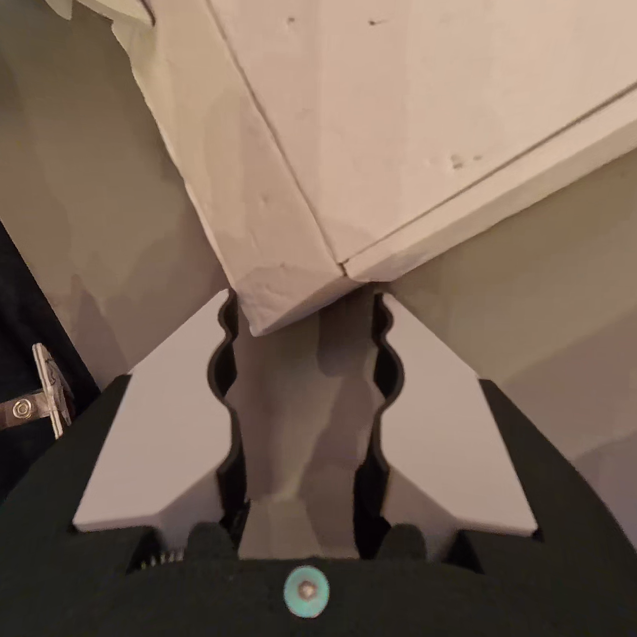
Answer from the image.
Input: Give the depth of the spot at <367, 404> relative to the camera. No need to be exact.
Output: It's 0.17 m away.
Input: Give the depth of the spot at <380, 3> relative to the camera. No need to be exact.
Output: It's 0.10 m away.
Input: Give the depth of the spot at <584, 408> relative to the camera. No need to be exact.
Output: It's 0.14 m away.
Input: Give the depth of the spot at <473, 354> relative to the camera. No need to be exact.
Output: It's 0.15 m away.
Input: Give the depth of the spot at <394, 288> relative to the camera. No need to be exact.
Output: It's 0.16 m away.
